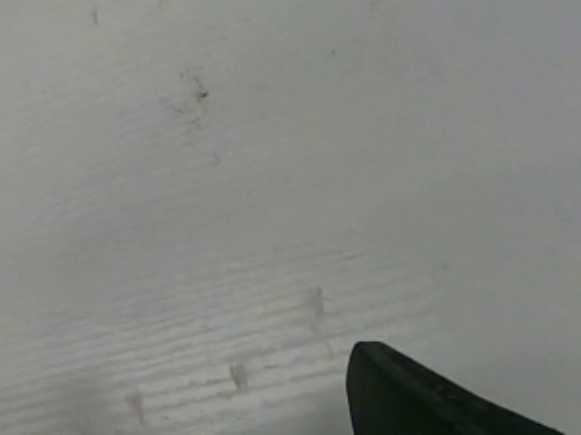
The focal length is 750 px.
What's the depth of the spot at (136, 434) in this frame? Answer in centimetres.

Roughly 19.9 centimetres from the viewpoint.

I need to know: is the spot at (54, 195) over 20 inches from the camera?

No.

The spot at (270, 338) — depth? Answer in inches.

Depth: 8.2 inches.

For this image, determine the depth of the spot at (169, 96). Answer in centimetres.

That's 22.7 centimetres.

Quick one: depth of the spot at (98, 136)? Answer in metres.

It's roughly 0.223 metres from the lens.

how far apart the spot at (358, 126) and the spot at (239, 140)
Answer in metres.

Around 0.034 metres.

